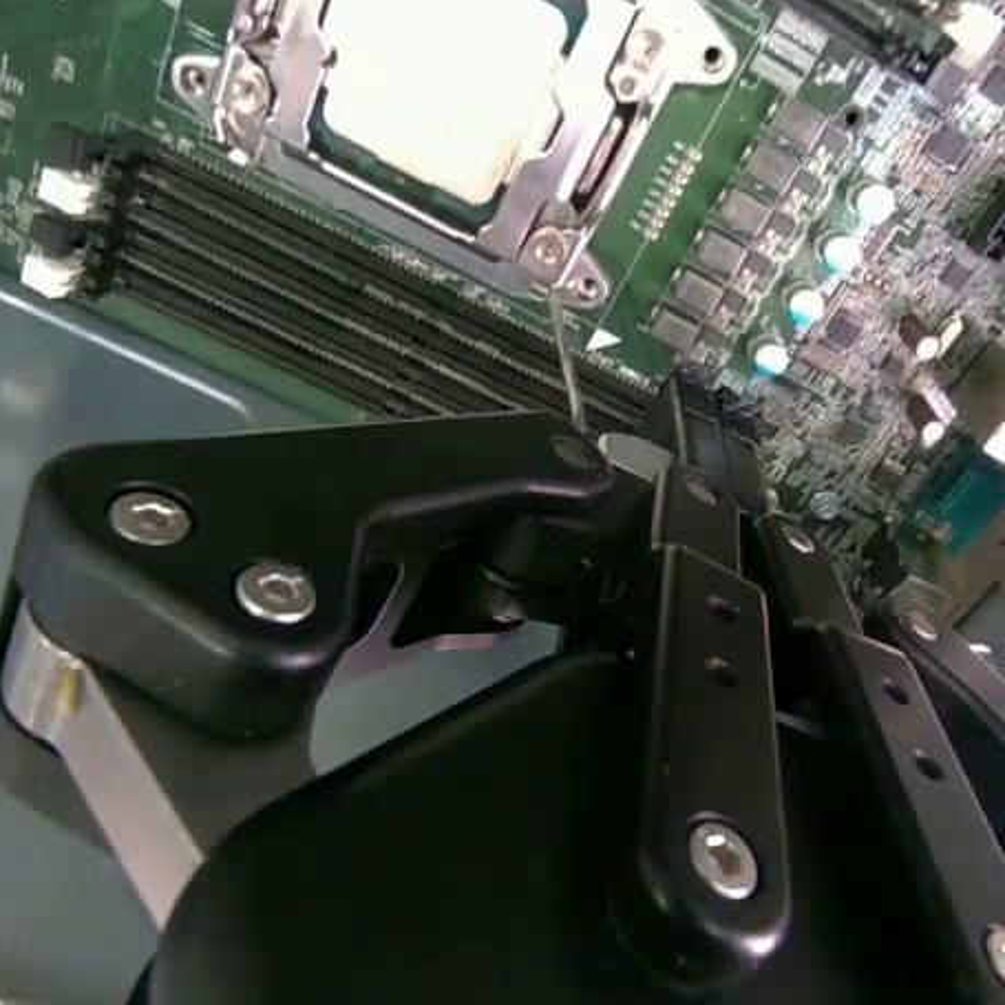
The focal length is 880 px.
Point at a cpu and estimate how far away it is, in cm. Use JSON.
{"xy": [447, 76], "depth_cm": 17.6}
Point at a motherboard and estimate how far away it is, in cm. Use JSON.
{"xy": [900, 252], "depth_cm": 20.0}
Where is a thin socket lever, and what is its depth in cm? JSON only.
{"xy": [566, 350], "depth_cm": 21.0}
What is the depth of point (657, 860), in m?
0.06
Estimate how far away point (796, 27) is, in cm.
17.7
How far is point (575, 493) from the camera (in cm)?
10.6
